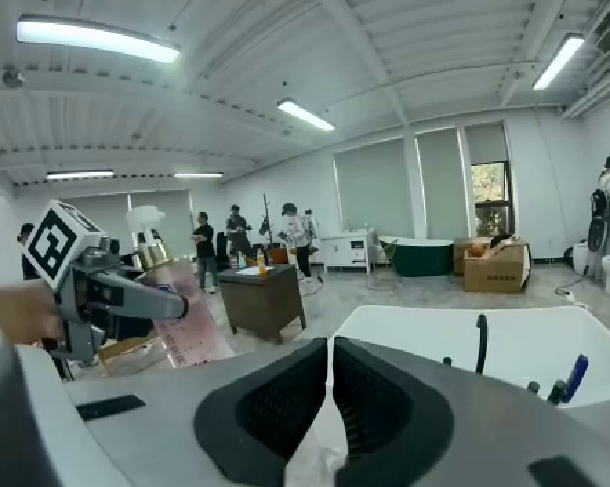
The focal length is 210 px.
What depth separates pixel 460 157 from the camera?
3098 mm

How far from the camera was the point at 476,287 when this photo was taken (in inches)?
86.91

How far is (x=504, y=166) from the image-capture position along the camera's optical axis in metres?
2.729

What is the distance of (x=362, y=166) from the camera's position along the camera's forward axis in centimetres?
412.9

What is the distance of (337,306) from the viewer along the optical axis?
282.8 centimetres

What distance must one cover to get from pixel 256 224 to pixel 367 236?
10.690 ft

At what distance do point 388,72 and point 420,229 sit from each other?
114.13 inches

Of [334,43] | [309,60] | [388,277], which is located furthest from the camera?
[388,277]

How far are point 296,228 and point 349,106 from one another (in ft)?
7.562

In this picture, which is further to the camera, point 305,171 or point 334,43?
point 305,171

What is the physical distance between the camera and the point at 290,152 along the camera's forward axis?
468.1 cm

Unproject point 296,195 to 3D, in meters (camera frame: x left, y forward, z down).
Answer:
(0.230, 4.998, -1.173)

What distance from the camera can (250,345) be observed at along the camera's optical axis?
2.201 metres

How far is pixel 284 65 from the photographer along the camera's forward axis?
6.192ft

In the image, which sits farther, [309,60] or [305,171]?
[305,171]

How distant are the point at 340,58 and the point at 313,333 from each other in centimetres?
314.4

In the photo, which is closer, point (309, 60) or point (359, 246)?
point (309, 60)

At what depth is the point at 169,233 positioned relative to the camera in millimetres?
5259

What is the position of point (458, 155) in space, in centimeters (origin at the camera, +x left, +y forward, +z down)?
(-289.4, 310.3, -167.3)

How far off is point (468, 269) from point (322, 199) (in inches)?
130.65

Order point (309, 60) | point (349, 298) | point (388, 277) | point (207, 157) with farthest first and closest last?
1. point (207, 157)
2. point (388, 277)
3. point (349, 298)
4. point (309, 60)

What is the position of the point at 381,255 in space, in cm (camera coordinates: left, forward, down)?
(-155.8, 406.4, 26.8)

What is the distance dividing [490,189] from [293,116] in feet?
13.050
